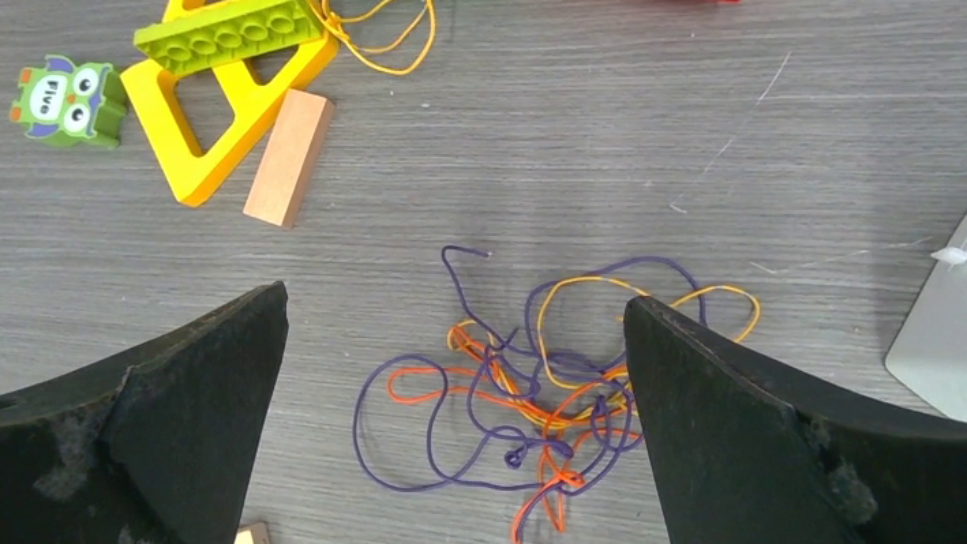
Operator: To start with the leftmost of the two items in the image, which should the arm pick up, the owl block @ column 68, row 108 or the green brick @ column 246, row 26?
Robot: the owl block
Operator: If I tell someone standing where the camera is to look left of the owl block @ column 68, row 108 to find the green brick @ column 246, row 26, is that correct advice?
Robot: no
